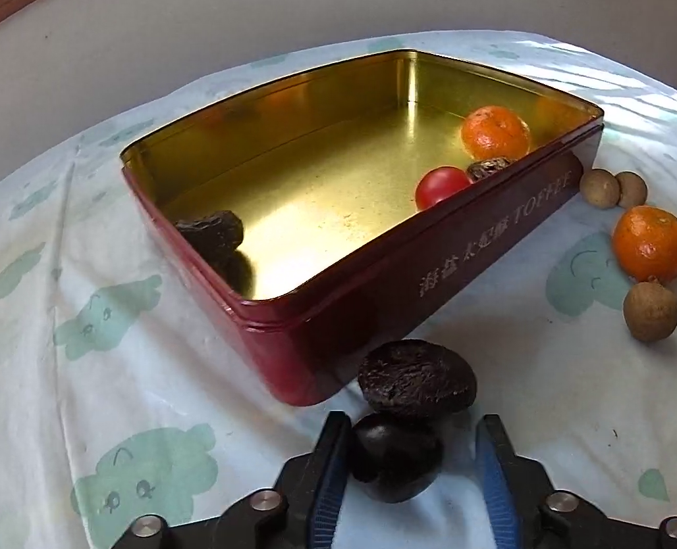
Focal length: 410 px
- distance camera pixel (x=355, y=545)
- 9.7 cm.
- distance camera pixel (x=395, y=452)
- 9.9 cm.
- distance camera pixel (x=457, y=437)
- 11.8 cm.
- distance camera pixel (x=99, y=187)
- 28.9 cm.
- distance camera pixel (x=276, y=25)
- 56.0 cm.
